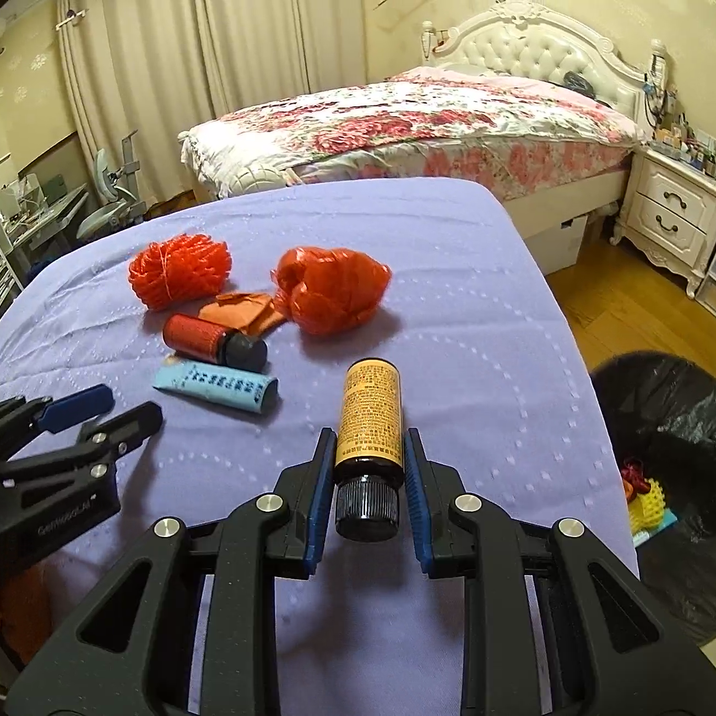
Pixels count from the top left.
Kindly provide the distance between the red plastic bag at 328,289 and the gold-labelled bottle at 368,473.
About 3.7 inches apart.
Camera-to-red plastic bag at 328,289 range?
6.4 inches from the camera.
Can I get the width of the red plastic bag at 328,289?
I'd estimate 1.7 inches.
